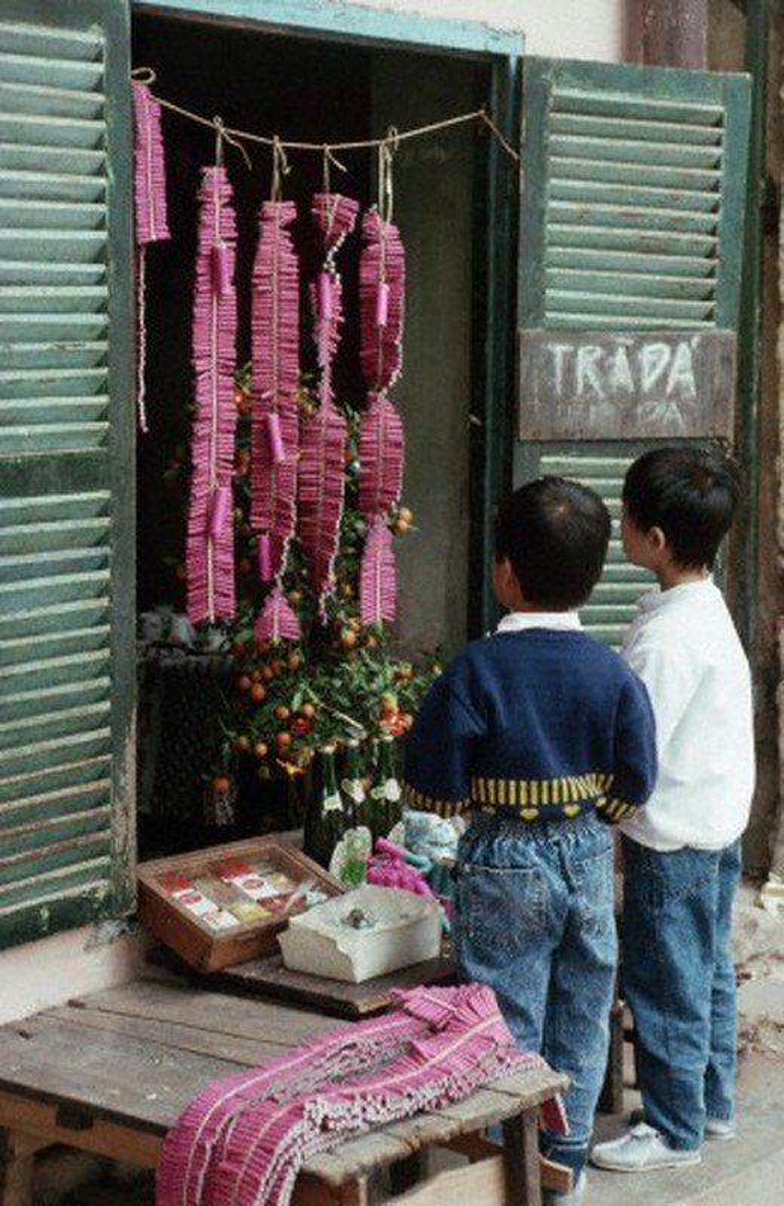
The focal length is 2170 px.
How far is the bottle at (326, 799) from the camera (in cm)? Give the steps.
Edges: (331, 748), (320, 865)
Actual size ~ 30.8 cm
Size in the image = sqrt((331 - 320)**2 + (865 - 748)**2) = 118 px
Depth = focal length * actual size / size in the image = 2170 * 30.8 / 118 = 566.4 cm
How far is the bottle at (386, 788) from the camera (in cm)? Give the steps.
Edges: (384, 738), (384, 837)
Actual size ~ 26.6 cm
Size in the image = 837 - 738 = 99 px
Depth = focal length * actual size / size in the image = 2170 * 26.6 / 99 = 583.1 cm
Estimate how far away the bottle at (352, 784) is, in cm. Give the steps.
Edges: (348, 742), (357, 826)
Actual size ~ 22.3 cm
Size in the image = sqrt((357 - 348)**2 + (826 - 742)**2) = 84 px
Depth = focal length * actual size / size in the image = 2170 * 22.3 / 84 = 576.1 cm
